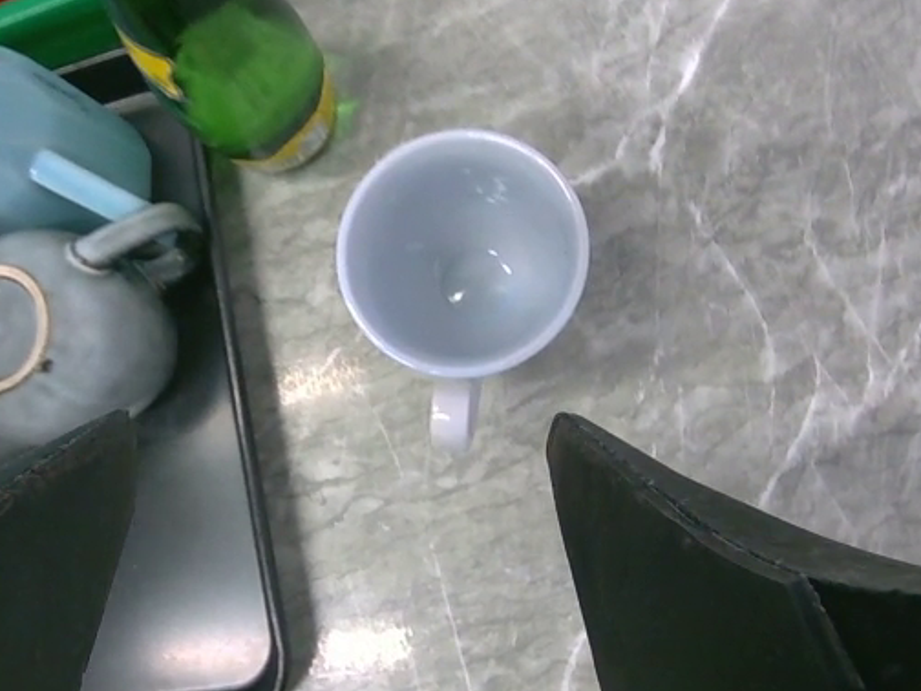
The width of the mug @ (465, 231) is 8.4 centimeters.
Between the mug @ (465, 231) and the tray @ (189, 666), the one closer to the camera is the mug.
